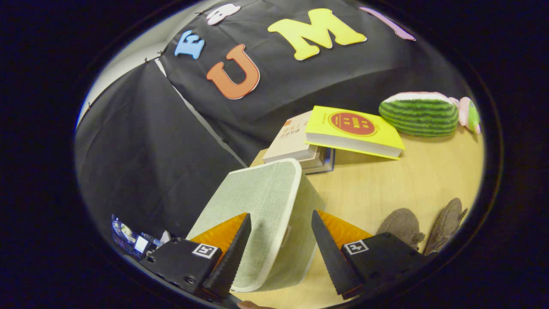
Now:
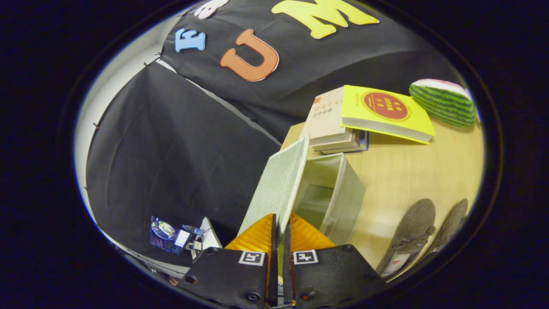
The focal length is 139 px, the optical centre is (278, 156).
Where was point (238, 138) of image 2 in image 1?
[206, 156]
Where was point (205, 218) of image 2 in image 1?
[165, 231]
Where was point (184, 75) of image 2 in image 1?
[172, 82]
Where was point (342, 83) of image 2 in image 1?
[313, 105]
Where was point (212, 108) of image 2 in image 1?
[188, 121]
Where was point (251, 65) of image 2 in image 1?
[233, 81]
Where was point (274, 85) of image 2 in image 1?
[249, 105]
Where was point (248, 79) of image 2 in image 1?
[227, 96]
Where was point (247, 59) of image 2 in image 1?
[231, 75]
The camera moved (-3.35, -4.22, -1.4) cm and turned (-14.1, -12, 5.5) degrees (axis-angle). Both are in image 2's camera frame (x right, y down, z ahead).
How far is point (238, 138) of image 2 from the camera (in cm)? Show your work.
In image 1: (206, 156)
Lens distortion: too large to triangulate
Depth ≈ 94.2 cm
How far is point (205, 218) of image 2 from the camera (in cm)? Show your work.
In image 1: (165, 231)
Lens distortion: too large to triangulate
Depth ≈ 88.5 cm
